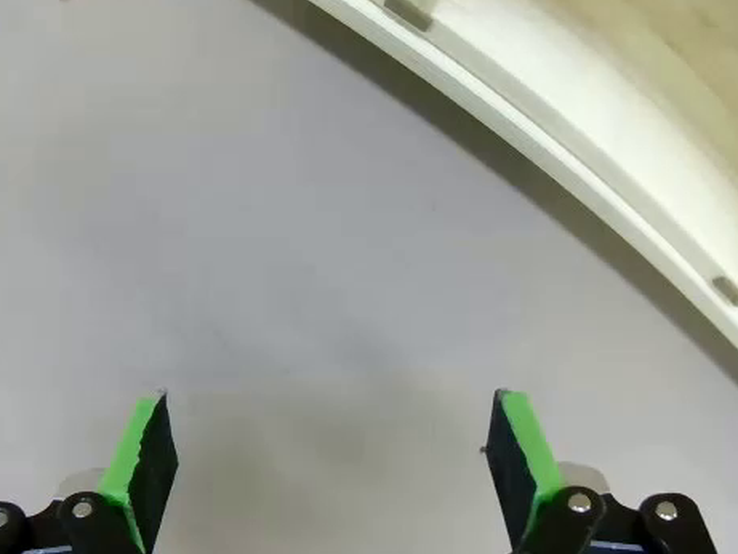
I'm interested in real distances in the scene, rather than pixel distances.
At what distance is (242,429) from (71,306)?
9.3 centimetres

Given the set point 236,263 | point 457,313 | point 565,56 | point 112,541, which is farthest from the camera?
point 457,313

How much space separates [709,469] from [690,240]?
0.162 metres

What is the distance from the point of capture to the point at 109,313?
0.772 feet

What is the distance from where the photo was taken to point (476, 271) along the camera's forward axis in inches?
10.82

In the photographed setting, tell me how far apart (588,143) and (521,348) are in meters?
0.104

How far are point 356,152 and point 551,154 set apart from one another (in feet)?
0.295

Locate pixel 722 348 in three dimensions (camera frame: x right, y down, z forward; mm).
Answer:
(216, 45, 308)

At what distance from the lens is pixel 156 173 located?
24.6 cm

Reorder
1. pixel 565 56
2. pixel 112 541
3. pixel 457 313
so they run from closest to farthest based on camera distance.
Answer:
pixel 112 541 → pixel 565 56 → pixel 457 313

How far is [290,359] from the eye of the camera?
0.824 feet

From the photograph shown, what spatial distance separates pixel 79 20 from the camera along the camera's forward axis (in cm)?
24.4

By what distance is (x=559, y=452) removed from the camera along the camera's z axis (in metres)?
0.276

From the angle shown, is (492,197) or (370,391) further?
(492,197)

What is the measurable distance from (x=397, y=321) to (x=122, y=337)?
4.83 inches

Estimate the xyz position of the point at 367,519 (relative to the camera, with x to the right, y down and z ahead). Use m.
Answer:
(0.001, 0.111, 0.251)

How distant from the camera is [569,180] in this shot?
0.244 m

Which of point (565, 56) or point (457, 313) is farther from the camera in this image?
point (457, 313)

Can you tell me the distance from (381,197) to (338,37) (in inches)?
3.31

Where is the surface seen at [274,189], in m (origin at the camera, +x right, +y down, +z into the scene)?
(-0.042, -0.039, 0.257)

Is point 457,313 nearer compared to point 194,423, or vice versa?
point 194,423

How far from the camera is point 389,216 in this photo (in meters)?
0.268

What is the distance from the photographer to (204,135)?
252mm
